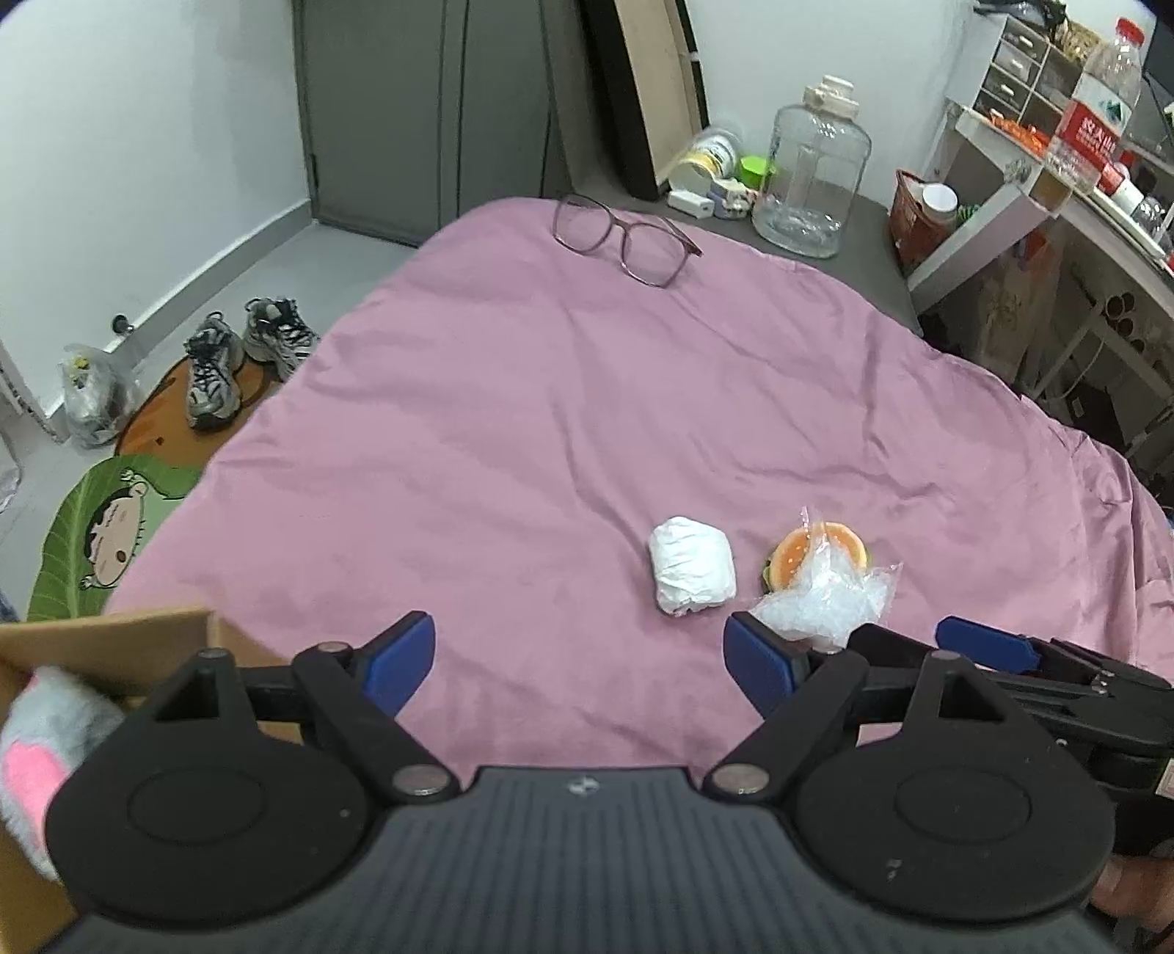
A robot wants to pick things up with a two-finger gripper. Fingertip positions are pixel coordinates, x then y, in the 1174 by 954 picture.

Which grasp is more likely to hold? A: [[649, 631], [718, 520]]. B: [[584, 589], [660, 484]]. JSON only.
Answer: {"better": "A", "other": "misses"}

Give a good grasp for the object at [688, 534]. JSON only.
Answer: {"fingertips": [[631, 575], [744, 567]]}

